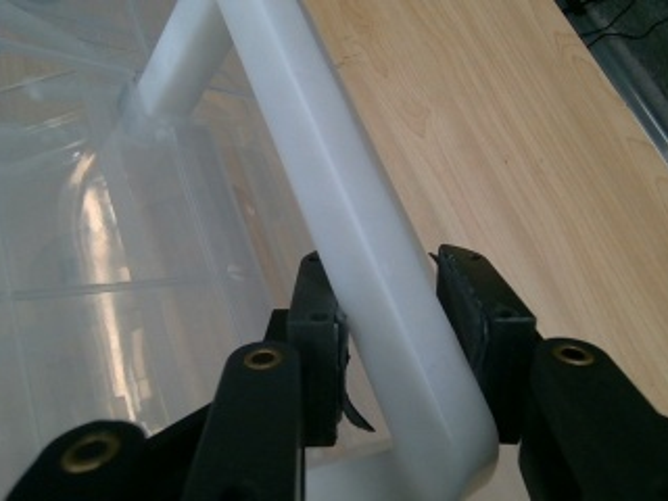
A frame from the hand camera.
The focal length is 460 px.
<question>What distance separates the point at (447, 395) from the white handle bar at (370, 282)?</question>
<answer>2.4 cm</answer>
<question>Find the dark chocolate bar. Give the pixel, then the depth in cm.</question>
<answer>I don't see any dark chocolate bar in this image.</answer>
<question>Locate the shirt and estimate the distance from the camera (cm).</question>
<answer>I don't see the shirt anywhere in the frame.</answer>
